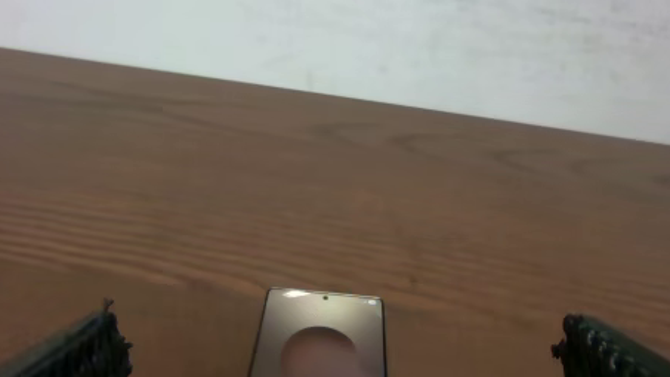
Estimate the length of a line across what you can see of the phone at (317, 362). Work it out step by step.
Physical size ≈ 7.8 cm
Edge pixels: (252, 362), (385, 362)
Size in the image = 385 − 252 = 133 px
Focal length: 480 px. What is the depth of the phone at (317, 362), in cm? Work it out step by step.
Distance from the camera = focal length × physical size / size in the image = 480 × 7.8 / 133 = 28.2 cm
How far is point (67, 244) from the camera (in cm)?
33.0
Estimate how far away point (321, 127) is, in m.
0.537
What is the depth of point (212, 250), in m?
0.347
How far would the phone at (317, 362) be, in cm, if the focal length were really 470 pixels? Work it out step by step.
Distance from the camera = focal length × physical size / size in the image = 470 × 7.8 / 133 = 27.6 cm
